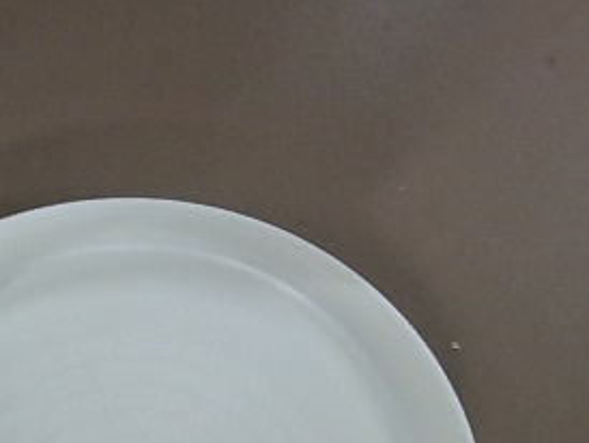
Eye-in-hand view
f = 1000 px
distance camera the surface at 514,76
Answer in mm. Number only.
237

How much distance separates the camera from the surface at 89,39? Answer in mm. Number only.
227

Determine whether the surface at 463,280 is positioned at a distance of less than 100 mm from the camera. Return a boolean.
false

Please estimate how far the surface at 20,235 lies from the surface at 89,39. Answer in mm. Number only.
47

From this vantage point, how far off is the surface at 31,26? Answer in mm. Number only.
226

